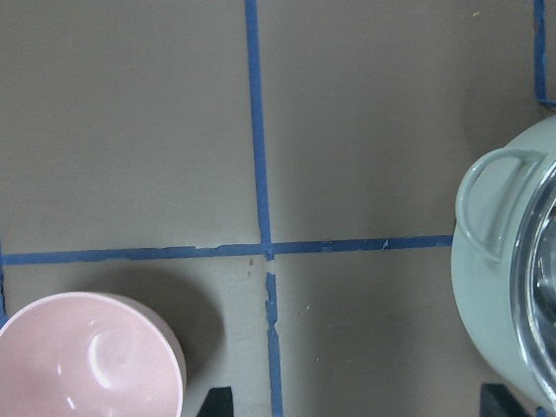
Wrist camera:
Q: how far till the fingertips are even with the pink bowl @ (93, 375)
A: 227 millimetres
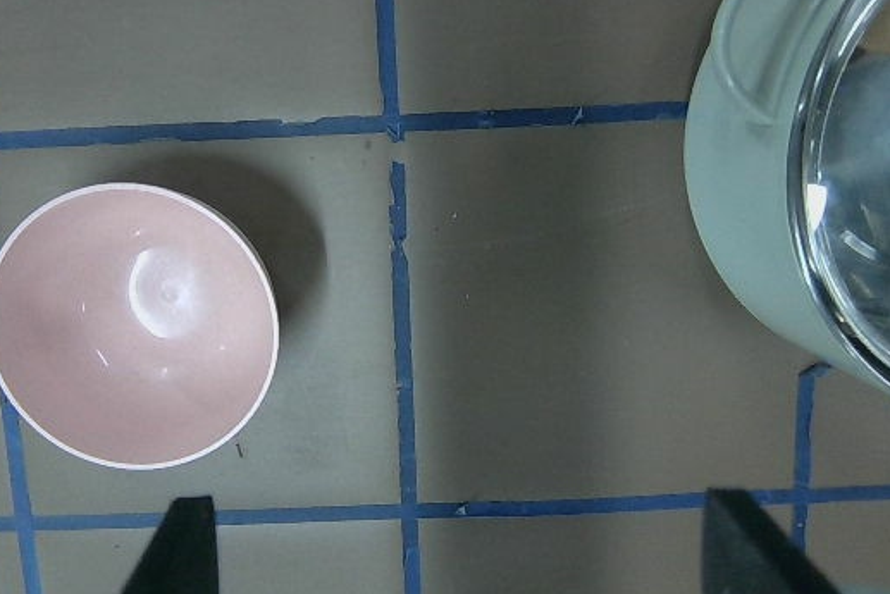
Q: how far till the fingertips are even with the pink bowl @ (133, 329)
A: 294 millimetres
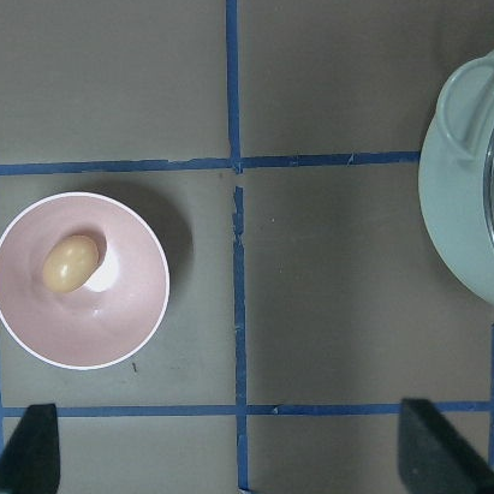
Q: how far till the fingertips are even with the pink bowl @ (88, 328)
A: 340 millimetres
